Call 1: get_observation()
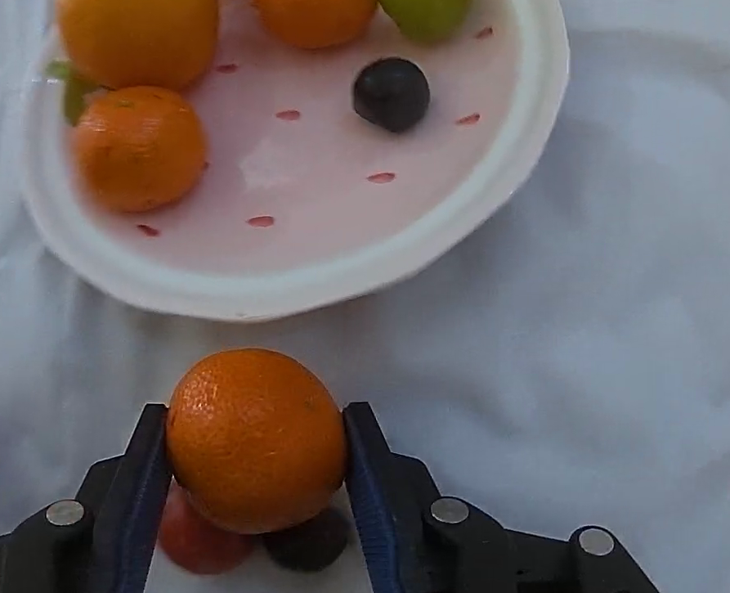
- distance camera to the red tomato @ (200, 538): 11.4 cm
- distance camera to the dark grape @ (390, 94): 14.4 cm
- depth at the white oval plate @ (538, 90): 12.8 cm
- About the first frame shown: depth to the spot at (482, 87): 14.9 cm
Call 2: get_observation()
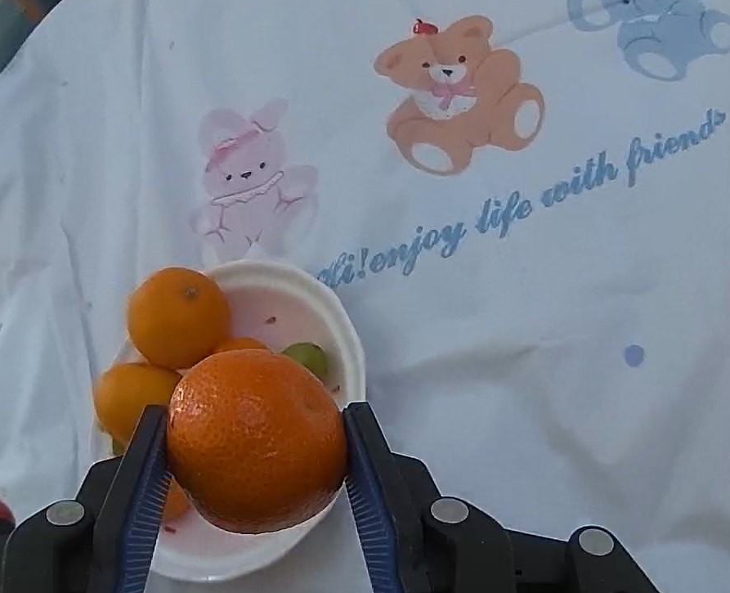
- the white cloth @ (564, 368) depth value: 22.3 cm
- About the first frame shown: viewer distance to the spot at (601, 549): 7.1 cm
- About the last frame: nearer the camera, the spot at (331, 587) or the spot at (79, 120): The spot at (331, 587)
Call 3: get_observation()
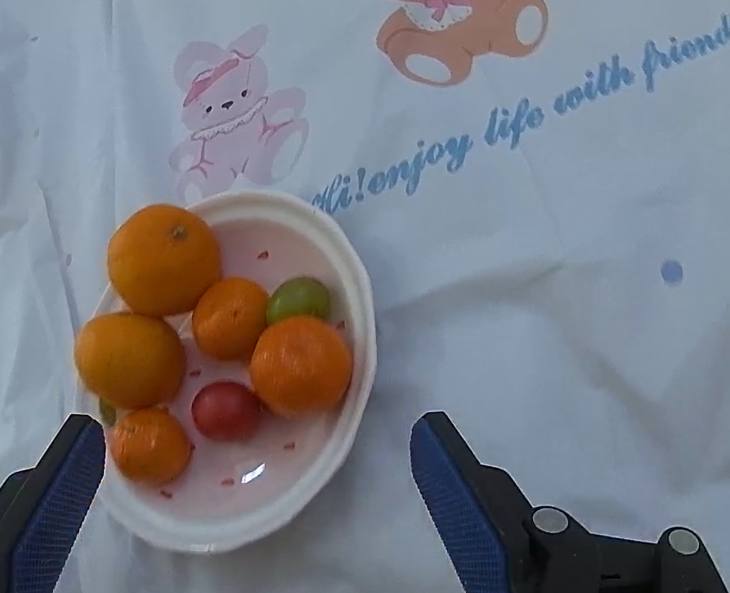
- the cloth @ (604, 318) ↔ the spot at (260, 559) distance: 19.0 cm
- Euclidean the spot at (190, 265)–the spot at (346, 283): 8.5 cm
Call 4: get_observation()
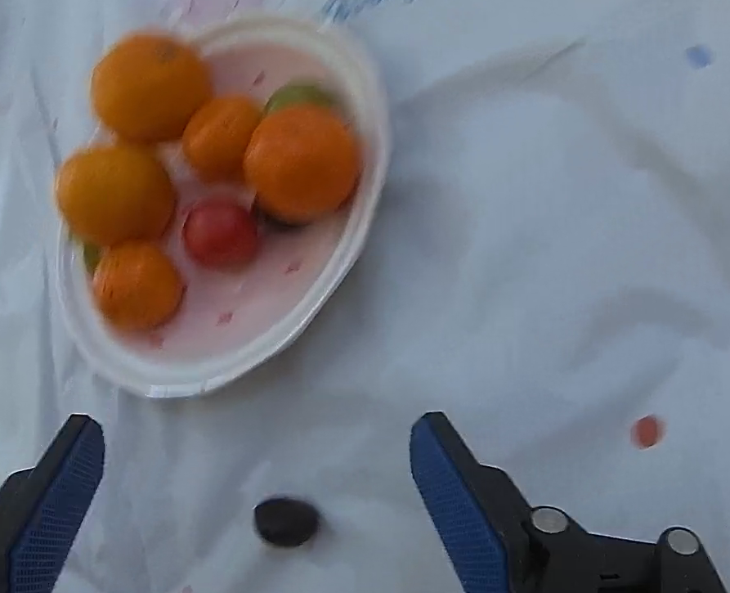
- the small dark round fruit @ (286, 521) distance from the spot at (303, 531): 0.7 cm
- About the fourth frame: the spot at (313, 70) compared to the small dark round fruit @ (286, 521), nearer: The small dark round fruit @ (286, 521)
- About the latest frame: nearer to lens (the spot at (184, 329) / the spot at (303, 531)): The spot at (303, 531)
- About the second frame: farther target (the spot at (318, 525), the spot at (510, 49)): The spot at (510, 49)
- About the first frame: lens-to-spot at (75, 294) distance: 15.2 cm
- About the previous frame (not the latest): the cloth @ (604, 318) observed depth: 19.0 cm
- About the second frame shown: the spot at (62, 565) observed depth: 5.7 cm
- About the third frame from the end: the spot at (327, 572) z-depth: 22.7 cm
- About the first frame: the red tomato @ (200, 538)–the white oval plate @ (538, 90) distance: 15.1 cm
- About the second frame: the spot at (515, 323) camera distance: 24.2 cm
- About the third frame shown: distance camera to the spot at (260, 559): 21.8 cm
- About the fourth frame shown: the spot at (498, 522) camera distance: 8.0 cm
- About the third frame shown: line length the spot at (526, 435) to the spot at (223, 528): 14.3 cm
